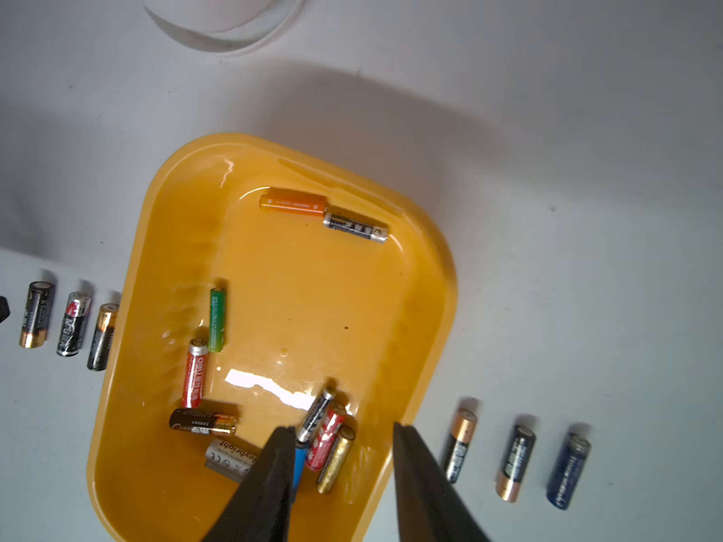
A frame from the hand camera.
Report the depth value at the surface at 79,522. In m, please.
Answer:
Around 0.254 m.
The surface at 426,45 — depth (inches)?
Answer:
Roughly 7.4 in.
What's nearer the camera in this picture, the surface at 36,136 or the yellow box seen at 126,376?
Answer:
The yellow box seen at 126,376 is closer to the camera.
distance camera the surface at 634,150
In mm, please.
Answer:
It's 196 mm away.
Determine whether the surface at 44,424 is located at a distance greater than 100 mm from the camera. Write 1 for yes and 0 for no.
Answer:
1
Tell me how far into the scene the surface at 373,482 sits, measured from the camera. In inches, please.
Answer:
Its depth is about 6.7 in.
